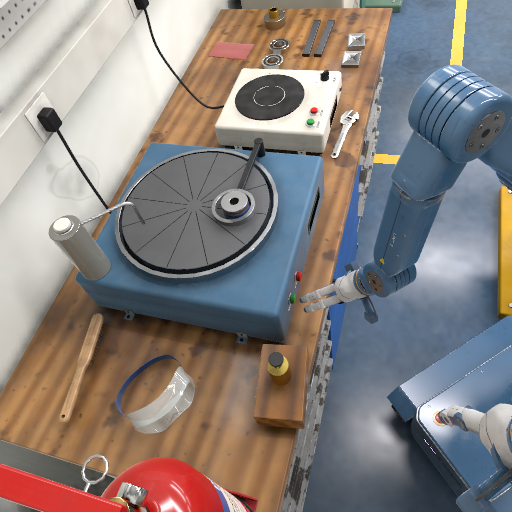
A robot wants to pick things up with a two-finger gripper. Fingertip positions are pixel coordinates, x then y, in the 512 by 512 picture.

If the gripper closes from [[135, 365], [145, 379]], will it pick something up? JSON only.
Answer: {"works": true}

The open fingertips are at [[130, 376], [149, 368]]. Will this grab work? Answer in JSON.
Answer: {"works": false, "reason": "finger_hits_object"}

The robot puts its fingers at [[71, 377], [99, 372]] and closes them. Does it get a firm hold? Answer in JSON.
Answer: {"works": true}

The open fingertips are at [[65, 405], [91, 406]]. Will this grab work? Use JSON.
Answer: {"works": false, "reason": "off_balance"}

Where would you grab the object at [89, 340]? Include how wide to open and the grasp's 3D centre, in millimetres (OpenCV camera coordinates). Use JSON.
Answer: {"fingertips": [[76, 360], [103, 359]], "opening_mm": 70, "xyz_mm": [-403, 251, 1125]}

